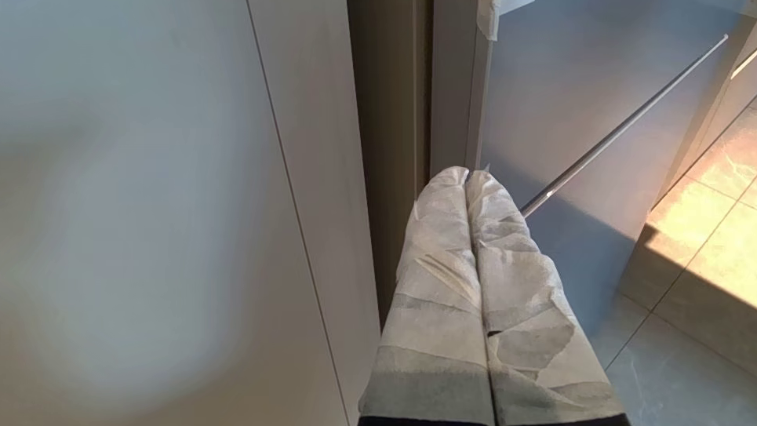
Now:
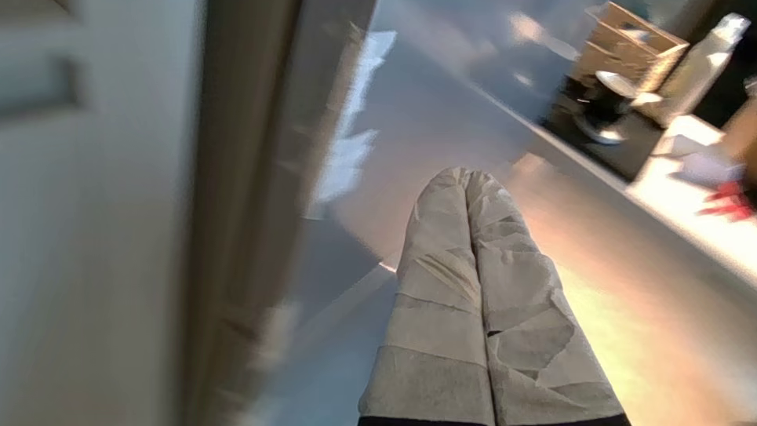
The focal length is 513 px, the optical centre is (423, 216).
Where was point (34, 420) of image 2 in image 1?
[243, 282]
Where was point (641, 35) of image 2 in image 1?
out of view
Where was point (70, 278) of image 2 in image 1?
[245, 108]
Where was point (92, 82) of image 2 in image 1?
out of view
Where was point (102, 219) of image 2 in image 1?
[264, 33]
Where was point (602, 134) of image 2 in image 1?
out of view
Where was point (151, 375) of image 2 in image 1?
[347, 257]
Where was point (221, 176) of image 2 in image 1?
[384, 5]
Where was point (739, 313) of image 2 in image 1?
out of view
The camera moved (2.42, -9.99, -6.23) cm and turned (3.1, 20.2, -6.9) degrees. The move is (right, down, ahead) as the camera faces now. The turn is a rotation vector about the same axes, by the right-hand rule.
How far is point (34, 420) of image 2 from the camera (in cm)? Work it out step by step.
Match in image 1: (243, 282)
Lens distortion: small
With the camera's turn undone = (243, 282) rotated by (-3.1, -20.2, 6.9) degrees = (-14, 289)
Shift in y = 289 - 420 = -131 px
Pixels from centre = 289 - 216 = 73 px
Depth = (focal length * move down - pixels from centre * move ahead) / shift = (513 * (-9.99) - 73 * (-6.23)) / (-131) = (-5124.87 - (-454.79)) / (-131) = -4670.08 / (-131) = 35.6 cm
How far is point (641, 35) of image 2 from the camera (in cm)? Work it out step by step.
Match in image 1: out of view, so can't triangulate
Depth ~ 139.7 cm
